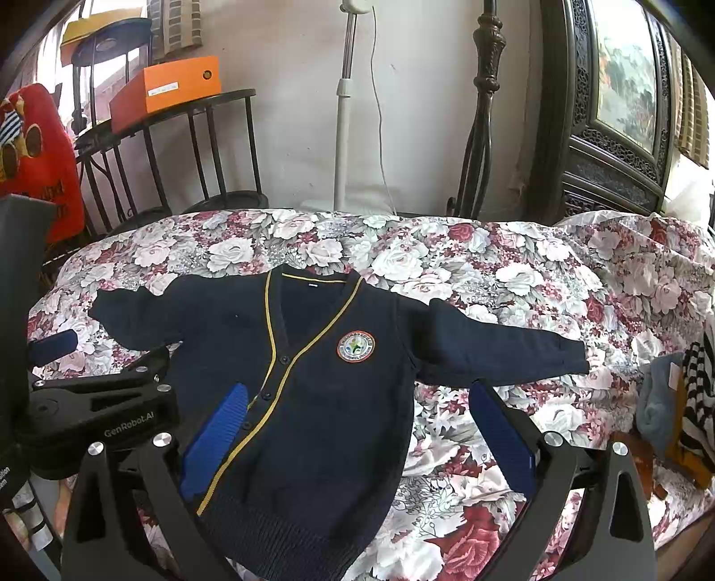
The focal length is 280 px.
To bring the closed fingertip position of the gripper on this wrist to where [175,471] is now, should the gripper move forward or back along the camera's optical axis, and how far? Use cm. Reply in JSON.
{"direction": "back", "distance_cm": 7.4}

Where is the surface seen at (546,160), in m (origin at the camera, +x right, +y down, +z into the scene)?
(0.543, -0.417, 0.582)

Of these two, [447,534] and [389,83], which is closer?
[447,534]

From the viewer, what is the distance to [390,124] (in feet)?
2.44

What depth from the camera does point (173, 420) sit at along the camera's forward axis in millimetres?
95

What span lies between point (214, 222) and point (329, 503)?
574mm

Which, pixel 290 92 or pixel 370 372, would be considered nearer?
pixel 370 372

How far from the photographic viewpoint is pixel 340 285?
0.45 meters

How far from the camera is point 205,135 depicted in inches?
29.52

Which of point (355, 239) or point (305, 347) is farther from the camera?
point (355, 239)

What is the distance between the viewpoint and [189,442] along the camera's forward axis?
6.4 centimetres

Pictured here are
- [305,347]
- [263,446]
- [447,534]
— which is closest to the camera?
[447,534]

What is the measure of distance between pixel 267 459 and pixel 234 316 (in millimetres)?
233

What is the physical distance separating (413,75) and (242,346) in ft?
2.89

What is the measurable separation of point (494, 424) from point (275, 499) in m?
0.21

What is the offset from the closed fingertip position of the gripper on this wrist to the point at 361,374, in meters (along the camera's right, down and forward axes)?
(0.001, 0.050, 0.204)

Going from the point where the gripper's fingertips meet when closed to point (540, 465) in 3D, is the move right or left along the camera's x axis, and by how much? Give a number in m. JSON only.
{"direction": "right", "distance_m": 0.054}

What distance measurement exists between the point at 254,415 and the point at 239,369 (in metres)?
0.08

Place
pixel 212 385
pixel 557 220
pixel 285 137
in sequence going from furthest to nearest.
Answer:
pixel 285 137 > pixel 557 220 > pixel 212 385

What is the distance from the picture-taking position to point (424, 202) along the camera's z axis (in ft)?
3.01

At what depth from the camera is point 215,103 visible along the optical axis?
48.7 centimetres

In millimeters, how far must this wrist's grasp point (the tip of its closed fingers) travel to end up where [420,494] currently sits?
151

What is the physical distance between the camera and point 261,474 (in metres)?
0.22

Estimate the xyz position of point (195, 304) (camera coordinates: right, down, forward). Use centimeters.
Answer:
(-26.4, -0.1, 38.6)

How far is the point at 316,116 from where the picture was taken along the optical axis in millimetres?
756

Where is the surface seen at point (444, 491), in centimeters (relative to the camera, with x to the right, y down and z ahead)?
(7.4, 16.4, 19.3)

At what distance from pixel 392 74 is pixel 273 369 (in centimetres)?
87.6
